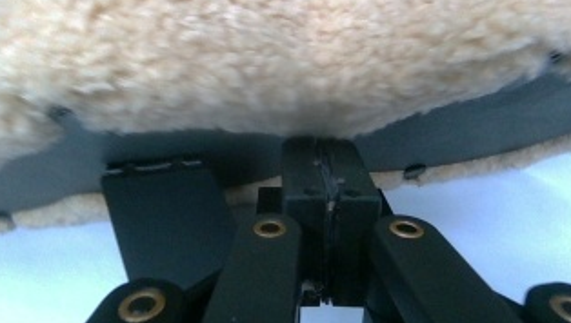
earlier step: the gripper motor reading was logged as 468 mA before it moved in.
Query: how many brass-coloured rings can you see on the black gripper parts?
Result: four
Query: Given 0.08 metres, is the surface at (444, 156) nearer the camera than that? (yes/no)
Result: no
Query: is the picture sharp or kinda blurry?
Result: it's kinda blurry and soft, without much fine detail.
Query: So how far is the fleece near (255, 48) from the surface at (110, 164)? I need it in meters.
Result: 0.072 metres
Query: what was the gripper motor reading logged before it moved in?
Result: it was logged as 468 mA.
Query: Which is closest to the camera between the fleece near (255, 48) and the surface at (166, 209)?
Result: the fleece near (255, 48)
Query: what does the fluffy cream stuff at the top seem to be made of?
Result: fleece or sherpa-type fabric
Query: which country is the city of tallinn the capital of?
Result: estonia
